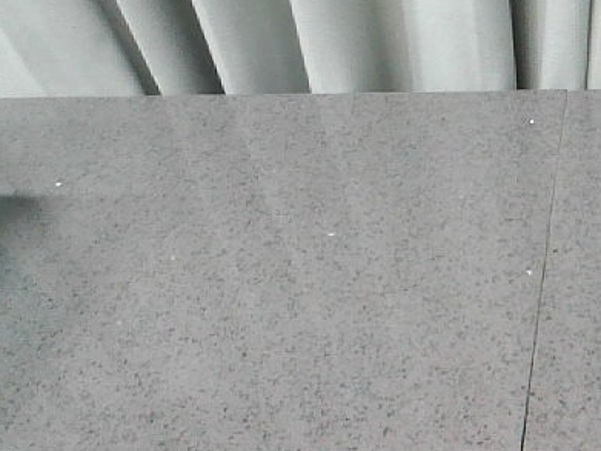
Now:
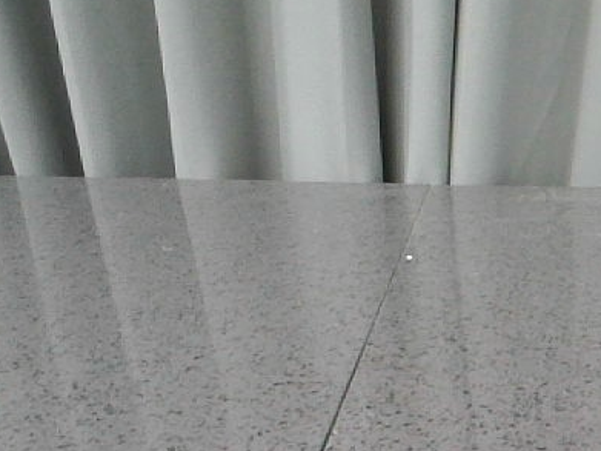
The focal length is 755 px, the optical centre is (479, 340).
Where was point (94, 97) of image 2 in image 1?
[221, 11]
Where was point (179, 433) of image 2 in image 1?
out of view
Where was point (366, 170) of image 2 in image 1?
[499, 78]
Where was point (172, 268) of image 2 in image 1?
[338, 266]
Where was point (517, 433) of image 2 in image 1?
out of view
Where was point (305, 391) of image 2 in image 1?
out of view
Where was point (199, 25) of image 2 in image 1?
out of view
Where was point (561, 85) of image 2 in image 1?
out of view
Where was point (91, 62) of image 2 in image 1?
out of view
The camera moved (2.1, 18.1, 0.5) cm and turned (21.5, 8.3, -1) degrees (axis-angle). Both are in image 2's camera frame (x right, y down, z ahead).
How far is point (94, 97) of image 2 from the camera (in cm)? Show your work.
In image 1: (221, 11)
Lens distortion: small
With the camera's turn undone = (221, 11) rotated by (-21.5, -8.3, 1) degrees = (123, 299)
Parallax in y = 299 − 97 = 202 px
Pixels from centre = 299 − 340 = -41 px
Depth = (focal length × move down − pixels from centre × move ahead) ÷ parallax = (755 × 18.1 − (-41) × 0.5) ÷ 202 = (13665.5 − (-20.5)) ÷ 202 = 13686 ÷ 202 = 67.8 cm
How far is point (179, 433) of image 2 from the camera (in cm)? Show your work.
In image 1: out of view, so can't triangulate
Depth ≈ 30.1 cm
